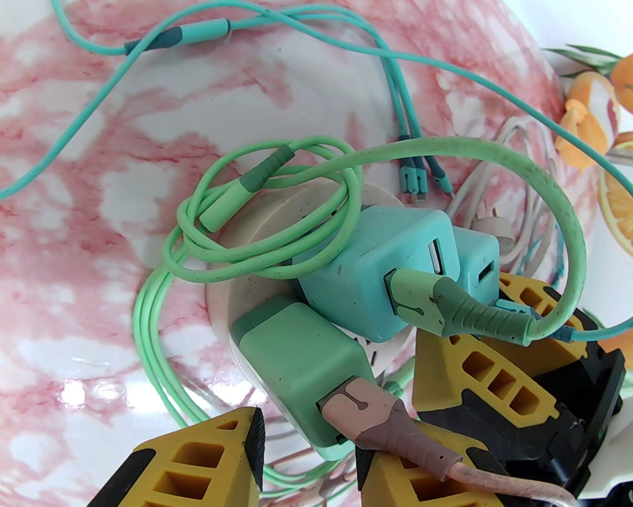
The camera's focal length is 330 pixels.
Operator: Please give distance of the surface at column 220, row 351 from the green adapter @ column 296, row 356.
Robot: Close to 7.2 cm.
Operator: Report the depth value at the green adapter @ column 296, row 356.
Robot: I'd say 8.4 cm.
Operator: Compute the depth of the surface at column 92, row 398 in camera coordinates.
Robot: Around 11.5 cm.
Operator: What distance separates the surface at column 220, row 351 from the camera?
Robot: I'd estimate 14.4 cm.
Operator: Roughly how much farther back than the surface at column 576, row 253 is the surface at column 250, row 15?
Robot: Approximately 7.0 cm.
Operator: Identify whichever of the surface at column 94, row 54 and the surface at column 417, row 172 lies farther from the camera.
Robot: The surface at column 417, row 172 is further.
